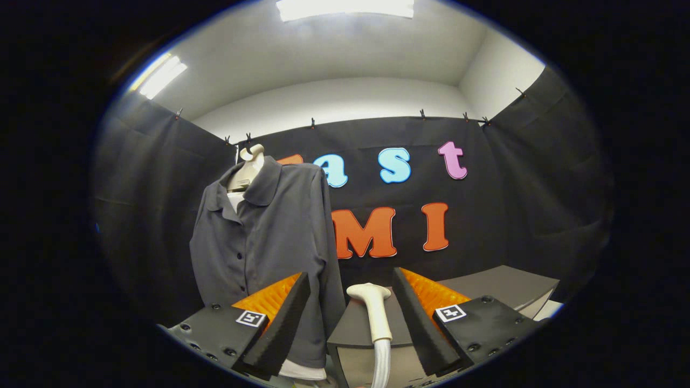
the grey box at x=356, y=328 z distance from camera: 265 millimetres
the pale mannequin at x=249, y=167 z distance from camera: 443 millimetres
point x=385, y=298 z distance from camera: 406 millimetres
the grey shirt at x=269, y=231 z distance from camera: 359 millimetres
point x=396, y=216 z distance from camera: 965 millimetres
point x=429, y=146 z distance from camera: 1032 millimetres
